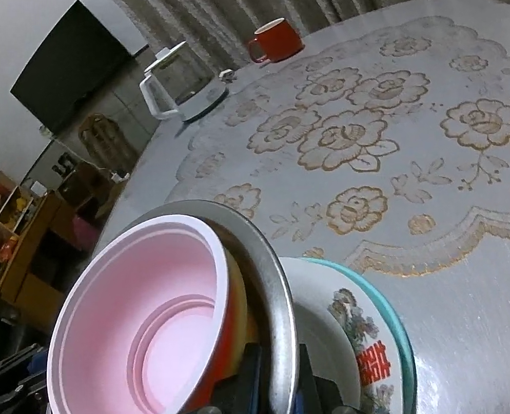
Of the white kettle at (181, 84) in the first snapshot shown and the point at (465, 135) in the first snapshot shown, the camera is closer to the point at (465, 135) in the first snapshot shown.
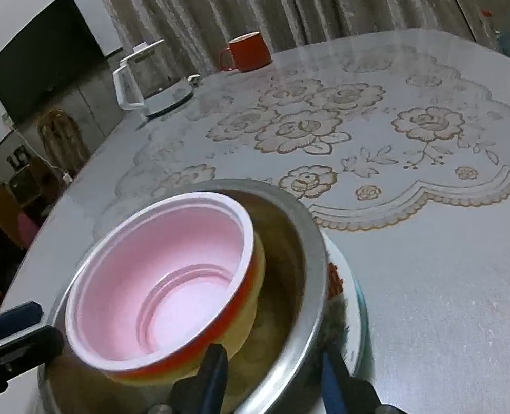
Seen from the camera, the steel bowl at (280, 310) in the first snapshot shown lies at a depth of 3.9 inches.
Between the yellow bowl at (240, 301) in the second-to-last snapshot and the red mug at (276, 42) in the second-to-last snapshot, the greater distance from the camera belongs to the red mug.
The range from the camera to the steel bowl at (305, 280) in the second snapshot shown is 4.8 inches.
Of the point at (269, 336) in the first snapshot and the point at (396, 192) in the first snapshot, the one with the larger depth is the point at (396, 192) in the first snapshot.
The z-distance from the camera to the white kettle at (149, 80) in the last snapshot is 26.2 inches.
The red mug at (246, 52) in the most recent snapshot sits 27.4 inches from the camera.
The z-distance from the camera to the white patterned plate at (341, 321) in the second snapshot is 5.2 inches.
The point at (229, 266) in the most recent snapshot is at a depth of 7.2 inches.
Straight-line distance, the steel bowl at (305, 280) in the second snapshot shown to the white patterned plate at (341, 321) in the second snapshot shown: 1.2 inches.
